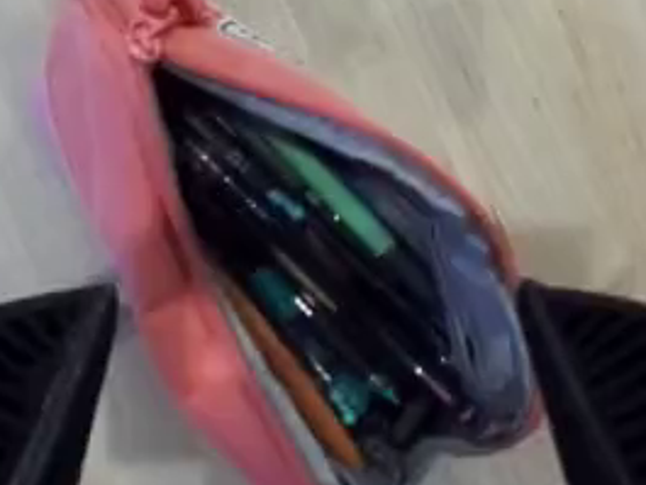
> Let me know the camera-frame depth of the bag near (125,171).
28.0 cm.
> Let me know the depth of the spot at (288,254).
33.0 cm.
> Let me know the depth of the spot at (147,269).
28.4 cm.
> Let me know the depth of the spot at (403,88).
36.6 cm.
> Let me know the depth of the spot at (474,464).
37.3 cm.
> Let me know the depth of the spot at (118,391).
36.2 cm.
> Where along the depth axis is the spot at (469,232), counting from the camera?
26.5 cm.
